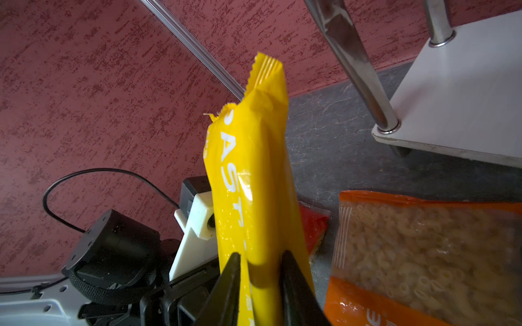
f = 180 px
Does the orange bag @ (434, 255) appear to the left or to the right of the yellow PASTATIME bag @ (245, 155) in the frame?
Answer:
Right.
Which vertical direction in the frame moves the gripper toward the yellow PASTATIME bag @ (245, 155)?
Answer:
Up.
Which way in the image, up or down, should the robot move the orange bag @ (434, 255) to put it at the yellow PASTATIME bag @ (245, 155)?
Answer:
Up.
If the gripper were moved 0.15 metres forward, would its fingertips pass beyond the orange bag @ (434, 255)? Answer yes or no.
Answer:
Yes.
to bring the yellow PASTATIME bag @ (245, 155) to the orange bag @ (434, 255), closer to camera or farther from camera?
Answer:
Farther.
